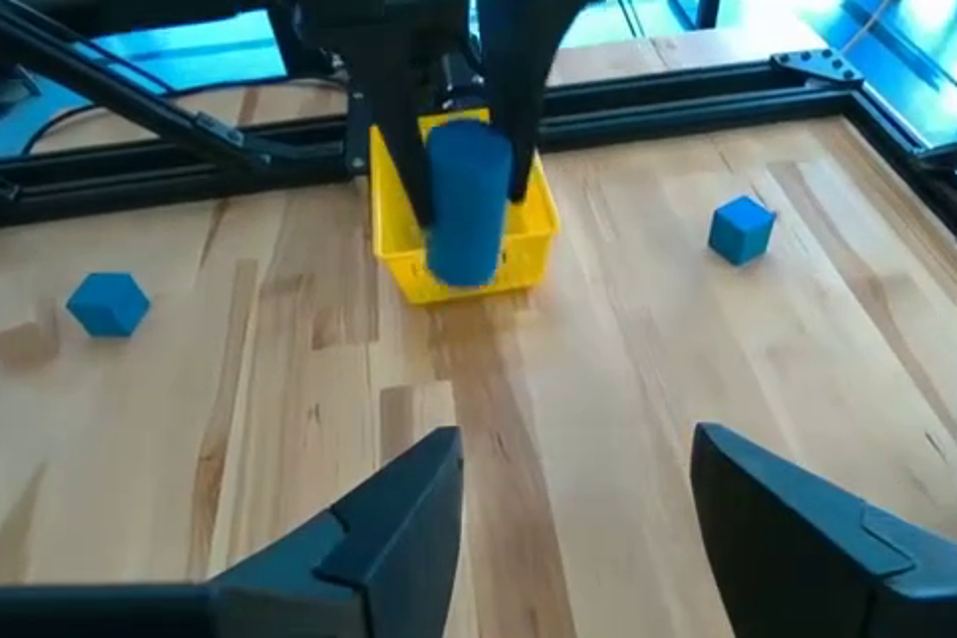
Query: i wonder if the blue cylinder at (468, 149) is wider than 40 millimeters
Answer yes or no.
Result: No.
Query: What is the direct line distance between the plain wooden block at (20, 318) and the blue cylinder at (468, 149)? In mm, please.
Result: About 383 millimeters apart.
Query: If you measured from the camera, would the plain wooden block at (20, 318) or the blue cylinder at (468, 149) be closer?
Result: The blue cylinder is closest.
